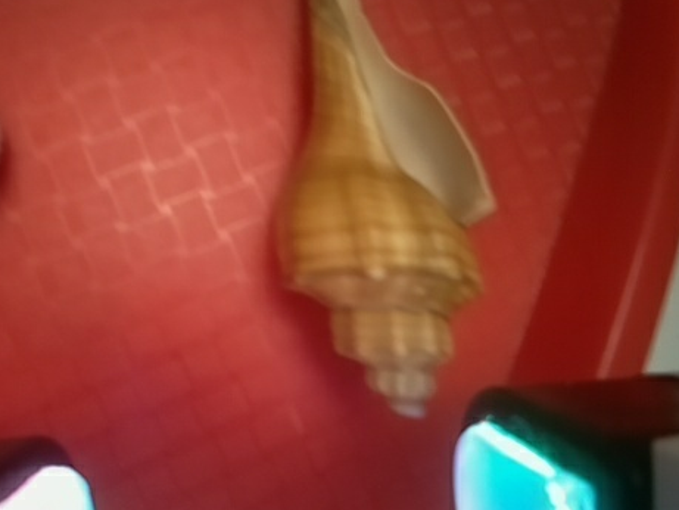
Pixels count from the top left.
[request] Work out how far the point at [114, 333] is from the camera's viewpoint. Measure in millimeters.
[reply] It's 82 mm away.
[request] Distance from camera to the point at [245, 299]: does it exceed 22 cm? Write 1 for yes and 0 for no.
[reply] 0
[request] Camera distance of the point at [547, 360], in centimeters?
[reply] I'd estimate 10 cm.
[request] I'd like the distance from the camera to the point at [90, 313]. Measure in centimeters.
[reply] Close to 8 cm.
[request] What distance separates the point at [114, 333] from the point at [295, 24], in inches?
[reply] Best guess: 3 in.
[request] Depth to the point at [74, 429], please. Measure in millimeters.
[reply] The camera is 78 mm from the point at [74, 429].
